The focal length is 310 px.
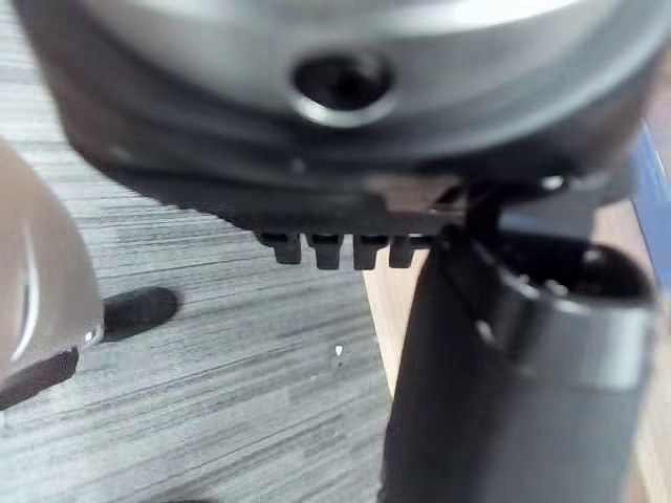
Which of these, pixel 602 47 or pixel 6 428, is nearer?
pixel 602 47

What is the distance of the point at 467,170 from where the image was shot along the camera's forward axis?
4.9 centimetres

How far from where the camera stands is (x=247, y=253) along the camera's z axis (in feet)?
1.98

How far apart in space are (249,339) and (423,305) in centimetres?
57.5

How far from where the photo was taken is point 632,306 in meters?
0.04

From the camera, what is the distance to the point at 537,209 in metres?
0.05

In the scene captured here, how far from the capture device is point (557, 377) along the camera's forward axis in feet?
0.14

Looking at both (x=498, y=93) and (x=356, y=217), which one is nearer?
(x=498, y=93)

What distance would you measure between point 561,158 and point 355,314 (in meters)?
0.66

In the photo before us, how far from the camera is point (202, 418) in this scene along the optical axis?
533mm

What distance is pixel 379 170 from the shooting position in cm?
4.9

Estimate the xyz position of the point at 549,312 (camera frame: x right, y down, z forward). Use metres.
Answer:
(0.027, 0.006, 0.042)

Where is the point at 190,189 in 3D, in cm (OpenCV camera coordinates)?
(-2.8, -1.4, 5.6)

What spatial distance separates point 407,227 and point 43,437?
2.061ft

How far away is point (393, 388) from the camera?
0.71m

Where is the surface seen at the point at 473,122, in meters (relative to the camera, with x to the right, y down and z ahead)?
(0.017, -0.020, 0.043)

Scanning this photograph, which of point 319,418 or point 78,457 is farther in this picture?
point 319,418

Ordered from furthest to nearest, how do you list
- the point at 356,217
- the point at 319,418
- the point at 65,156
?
the point at 319,418 > the point at 65,156 > the point at 356,217

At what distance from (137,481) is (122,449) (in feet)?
0.19

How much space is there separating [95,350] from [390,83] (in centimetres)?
60.7

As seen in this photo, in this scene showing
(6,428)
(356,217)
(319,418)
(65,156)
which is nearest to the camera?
(356,217)

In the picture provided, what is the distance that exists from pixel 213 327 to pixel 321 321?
8.22 inches

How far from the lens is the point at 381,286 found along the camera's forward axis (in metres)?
0.71
